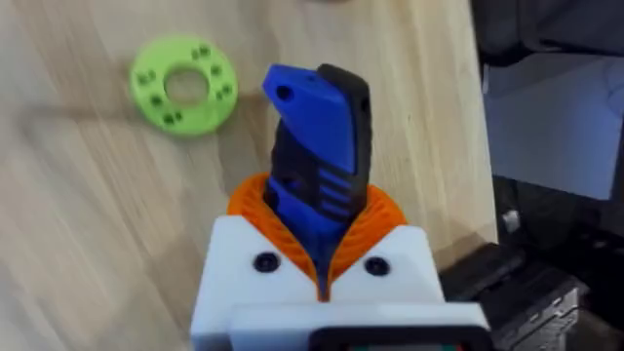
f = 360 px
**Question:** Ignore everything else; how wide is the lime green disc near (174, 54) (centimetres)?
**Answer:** 8.8 cm

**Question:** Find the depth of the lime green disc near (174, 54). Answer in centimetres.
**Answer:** 30.3 cm

